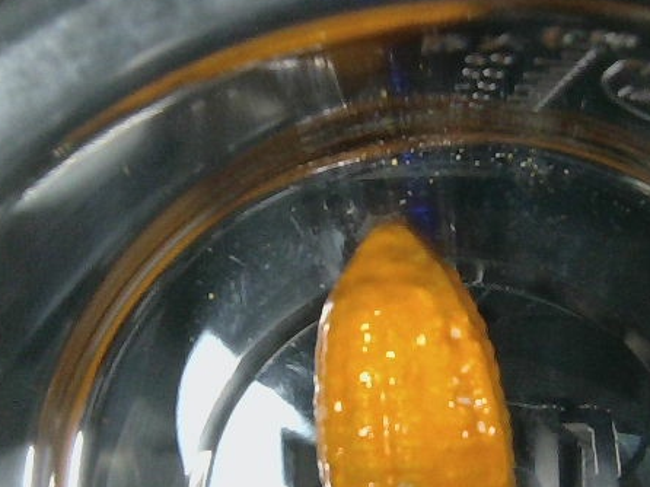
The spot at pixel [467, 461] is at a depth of 138 millimeters.
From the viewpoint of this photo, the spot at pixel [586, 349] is 185 millimeters away.
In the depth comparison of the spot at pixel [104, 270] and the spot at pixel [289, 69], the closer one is the spot at pixel [289, 69].
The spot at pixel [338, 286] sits 154 millimeters from the camera.
